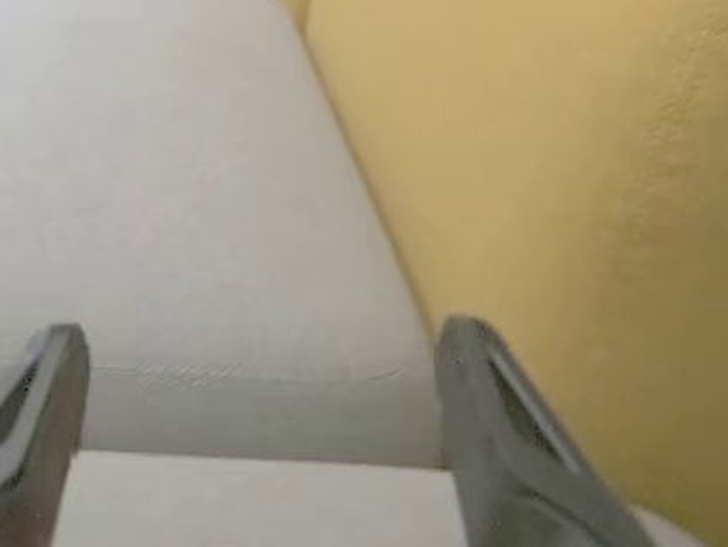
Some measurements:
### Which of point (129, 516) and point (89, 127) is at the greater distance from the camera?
Probably point (89, 127).

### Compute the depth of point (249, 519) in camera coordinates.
I'd say 16 inches.

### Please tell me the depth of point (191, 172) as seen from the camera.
Approximately 29 inches.

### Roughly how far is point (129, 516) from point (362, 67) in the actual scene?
29 inches

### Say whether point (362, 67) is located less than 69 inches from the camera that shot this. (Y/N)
Y

